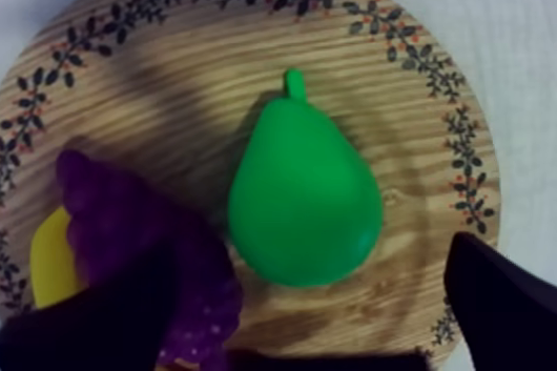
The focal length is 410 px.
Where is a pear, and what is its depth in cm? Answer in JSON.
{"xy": [305, 202], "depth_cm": 16.5}
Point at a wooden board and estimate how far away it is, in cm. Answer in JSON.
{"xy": [219, 90], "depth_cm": 19.9}
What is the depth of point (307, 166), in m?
0.166
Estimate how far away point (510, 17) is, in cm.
23.1
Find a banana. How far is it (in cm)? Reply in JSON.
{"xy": [53, 255], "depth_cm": 17.4}
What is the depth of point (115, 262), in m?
0.164
